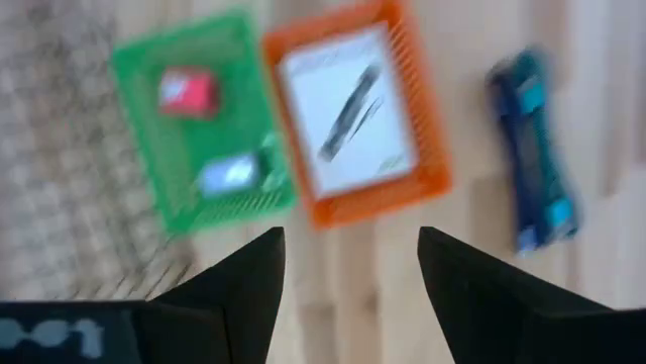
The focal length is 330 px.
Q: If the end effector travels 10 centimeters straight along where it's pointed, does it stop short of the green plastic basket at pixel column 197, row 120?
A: yes
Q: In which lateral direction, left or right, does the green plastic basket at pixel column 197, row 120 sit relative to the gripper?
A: My answer: left.
